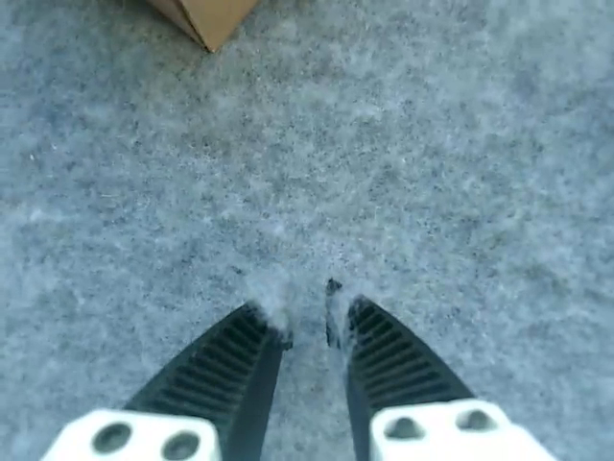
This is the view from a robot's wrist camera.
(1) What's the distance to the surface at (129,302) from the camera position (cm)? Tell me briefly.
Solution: About 14.0 cm from the camera.
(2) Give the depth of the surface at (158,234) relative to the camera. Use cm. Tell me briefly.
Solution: Around 14.0 cm.
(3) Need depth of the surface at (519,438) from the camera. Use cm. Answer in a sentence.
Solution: I'd say 7.4 cm.
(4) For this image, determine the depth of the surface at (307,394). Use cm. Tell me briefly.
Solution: Depth: 13.4 cm.
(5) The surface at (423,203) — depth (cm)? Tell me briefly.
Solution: Maybe 13.2 cm.
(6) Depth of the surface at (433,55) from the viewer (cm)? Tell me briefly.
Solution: Maybe 13.2 cm.
